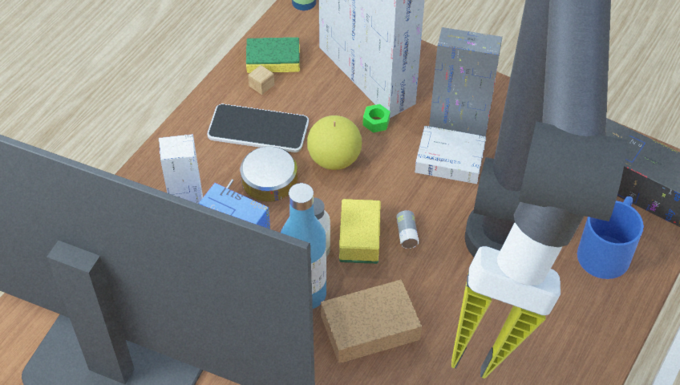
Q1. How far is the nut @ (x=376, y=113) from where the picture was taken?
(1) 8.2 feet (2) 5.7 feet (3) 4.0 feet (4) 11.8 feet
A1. (2)

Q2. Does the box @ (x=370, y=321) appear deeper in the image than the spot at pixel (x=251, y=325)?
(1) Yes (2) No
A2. (1)

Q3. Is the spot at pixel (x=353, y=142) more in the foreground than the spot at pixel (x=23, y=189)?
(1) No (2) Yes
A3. (1)

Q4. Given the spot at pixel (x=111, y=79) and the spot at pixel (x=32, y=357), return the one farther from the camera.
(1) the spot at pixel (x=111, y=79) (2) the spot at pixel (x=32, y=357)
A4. (1)

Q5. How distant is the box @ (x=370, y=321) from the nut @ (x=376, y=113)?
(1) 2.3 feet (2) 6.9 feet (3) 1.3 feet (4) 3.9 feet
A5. (3)

